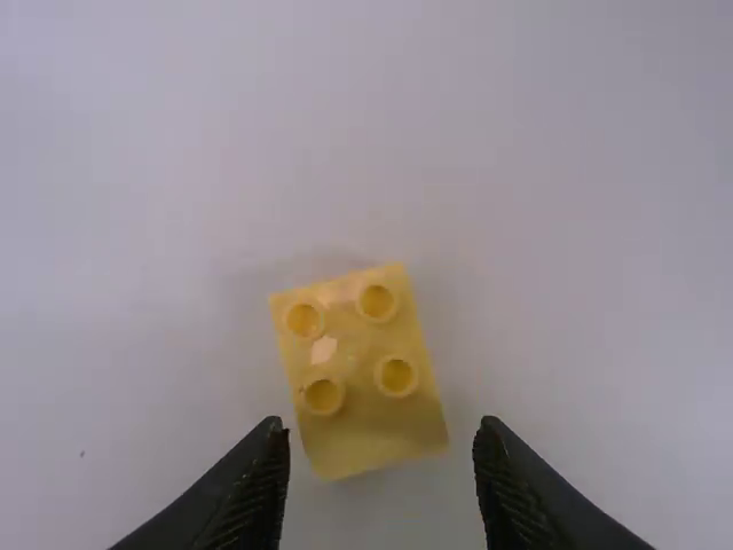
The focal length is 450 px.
For the tool to point directly at the yellow block at <357, 364>, does it move up or down in the camera picture?
[A] down
[B] up
Answer:
[B] up
How far forward must the end effector still travel before its fingertips come level with the yellow block at <357, 364> (millimeters)?
Answer:
6 mm.
The yellow block at <357, 364> sideways from the fingers: how far (millimeters)?
Answer:
Left by 4 mm.
